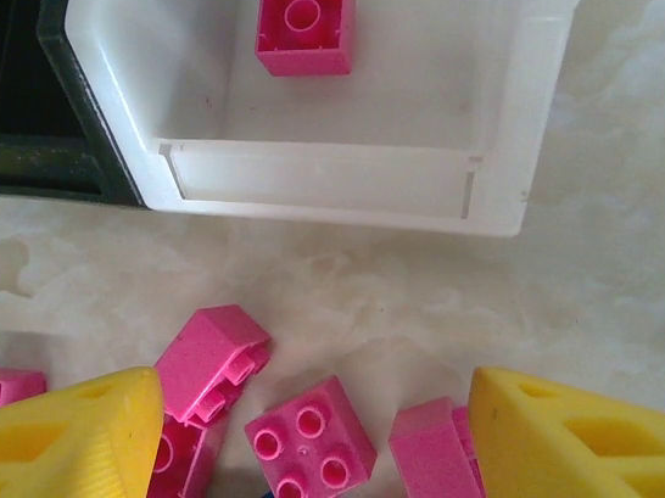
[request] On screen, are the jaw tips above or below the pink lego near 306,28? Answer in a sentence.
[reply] In the image, the jaw tips are below the pink lego near 306,28.
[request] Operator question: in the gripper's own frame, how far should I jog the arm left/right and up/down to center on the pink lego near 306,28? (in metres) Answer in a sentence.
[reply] In the gripper's own frame, pointing the fingers straight at the pink lego near 306,28 calls for a shift of 0.003 m left and 0.057 m up.
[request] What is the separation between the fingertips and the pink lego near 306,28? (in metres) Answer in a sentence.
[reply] The fingertips are 0.121 m from the pink lego near 306,28.
